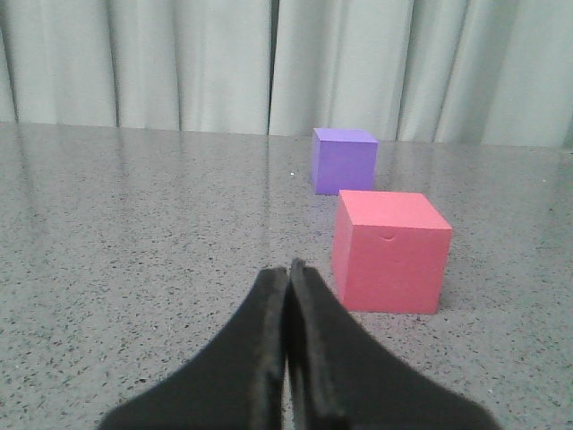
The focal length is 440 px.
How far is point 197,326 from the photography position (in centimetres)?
25.4

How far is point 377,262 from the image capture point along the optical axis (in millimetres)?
264

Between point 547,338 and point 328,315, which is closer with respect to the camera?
point 328,315

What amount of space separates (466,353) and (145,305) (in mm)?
189

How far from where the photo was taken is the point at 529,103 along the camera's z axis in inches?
28.45

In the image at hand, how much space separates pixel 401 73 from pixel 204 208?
16.85 inches

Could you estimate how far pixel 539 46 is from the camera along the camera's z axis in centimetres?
68.6

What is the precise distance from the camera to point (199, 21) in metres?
0.66

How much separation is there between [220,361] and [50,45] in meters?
0.72

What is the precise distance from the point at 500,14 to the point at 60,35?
0.66 m

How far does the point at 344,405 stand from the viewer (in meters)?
0.06

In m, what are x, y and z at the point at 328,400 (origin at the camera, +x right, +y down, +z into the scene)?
(0.006, 0.029, 0.063)

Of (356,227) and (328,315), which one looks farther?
(356,227)

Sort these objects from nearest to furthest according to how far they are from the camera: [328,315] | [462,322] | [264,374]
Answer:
[264,374] → [328,315] → [462,322]

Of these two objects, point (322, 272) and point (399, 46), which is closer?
point (322, 272)

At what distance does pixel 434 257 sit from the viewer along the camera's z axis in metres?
0.26

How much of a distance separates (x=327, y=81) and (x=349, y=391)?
26.61 inches

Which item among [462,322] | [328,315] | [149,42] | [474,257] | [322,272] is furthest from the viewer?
[149,42]

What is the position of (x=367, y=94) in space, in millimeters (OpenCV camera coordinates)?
(128, -161, 702)

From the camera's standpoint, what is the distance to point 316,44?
0.68 m

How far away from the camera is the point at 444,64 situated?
2.263 ft

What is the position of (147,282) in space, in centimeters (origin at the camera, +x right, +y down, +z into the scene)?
(-9.3, 5.8, 29.4)

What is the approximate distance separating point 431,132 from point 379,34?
18.4cm
